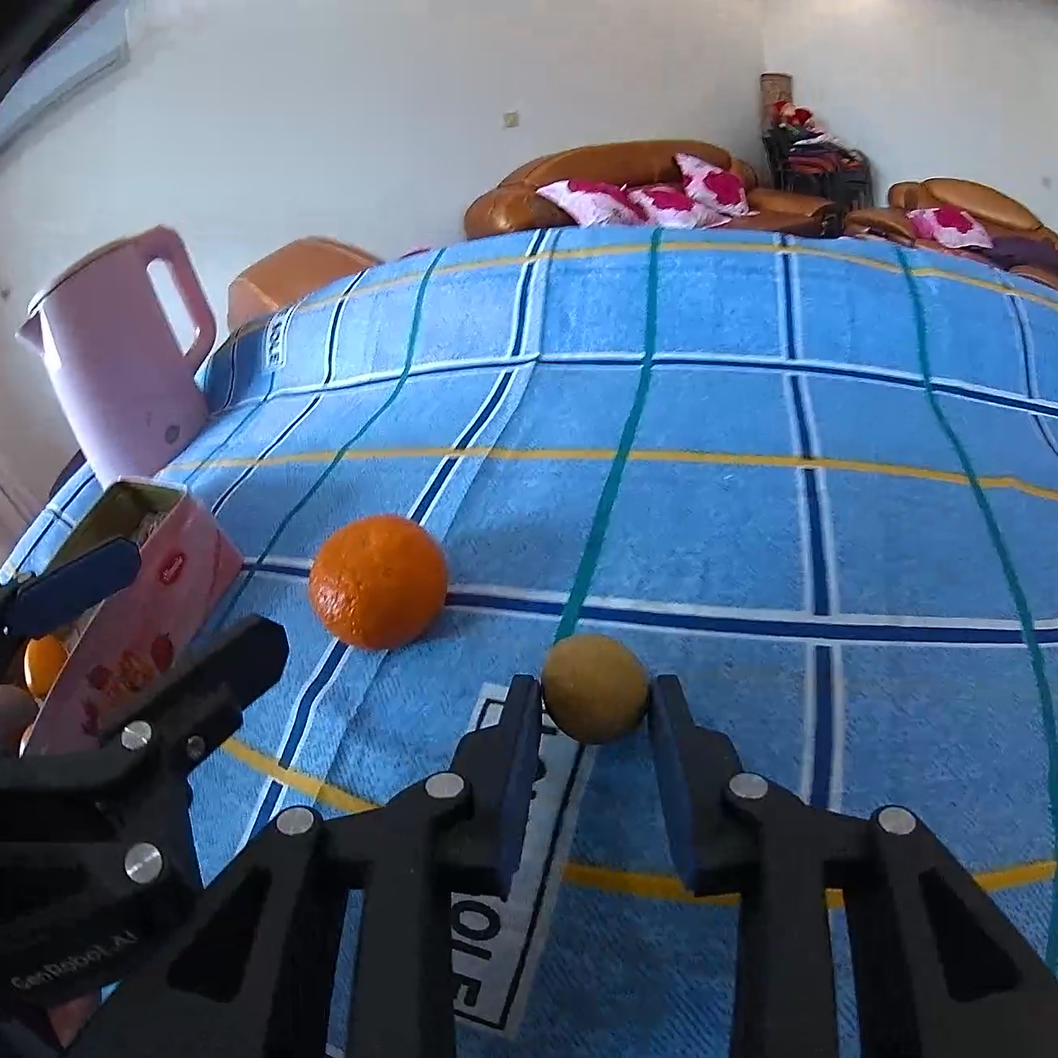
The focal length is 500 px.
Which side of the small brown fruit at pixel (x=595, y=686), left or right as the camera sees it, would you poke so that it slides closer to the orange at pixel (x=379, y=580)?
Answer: right
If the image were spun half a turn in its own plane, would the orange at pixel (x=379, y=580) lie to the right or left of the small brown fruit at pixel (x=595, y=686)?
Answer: right
